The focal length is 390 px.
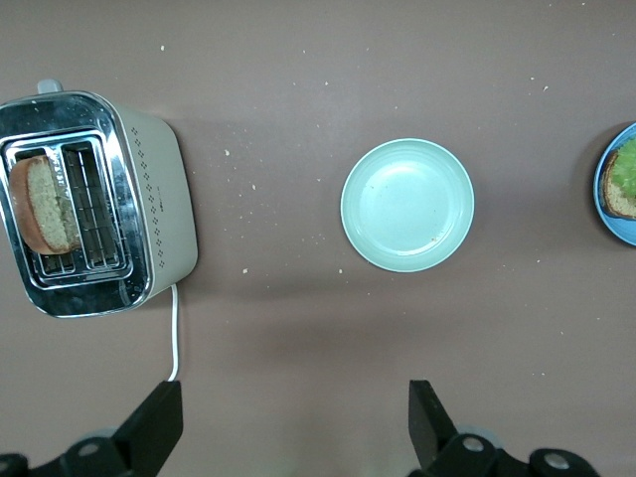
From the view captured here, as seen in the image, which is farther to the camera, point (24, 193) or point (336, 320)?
point (336, 320)

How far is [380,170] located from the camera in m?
0.58

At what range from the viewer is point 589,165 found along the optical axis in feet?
1.91

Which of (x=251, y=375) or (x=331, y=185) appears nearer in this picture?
(x=331, y=185)

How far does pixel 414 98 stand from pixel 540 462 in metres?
0.55

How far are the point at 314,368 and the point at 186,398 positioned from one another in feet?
0.74

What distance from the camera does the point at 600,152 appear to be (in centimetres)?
57.8

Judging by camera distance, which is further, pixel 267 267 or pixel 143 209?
pixel 267 267

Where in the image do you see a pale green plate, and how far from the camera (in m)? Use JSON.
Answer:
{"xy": [407, 204], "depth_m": 0.588}

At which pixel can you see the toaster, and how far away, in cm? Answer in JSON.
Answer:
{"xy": [160, 199], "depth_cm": 47.7}

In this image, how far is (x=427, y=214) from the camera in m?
0.59

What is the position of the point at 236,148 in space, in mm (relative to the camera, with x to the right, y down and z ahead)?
(-130, -143, 585)

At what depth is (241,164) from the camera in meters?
0.59

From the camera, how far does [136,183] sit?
42.5 centimetres

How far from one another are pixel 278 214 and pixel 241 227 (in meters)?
0.06

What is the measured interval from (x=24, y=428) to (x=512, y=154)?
3.044 ft

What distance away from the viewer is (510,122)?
0.57 m

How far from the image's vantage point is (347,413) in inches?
25.53

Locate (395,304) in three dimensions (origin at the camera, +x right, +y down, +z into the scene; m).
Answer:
(0.118, 0.099, 0.618)
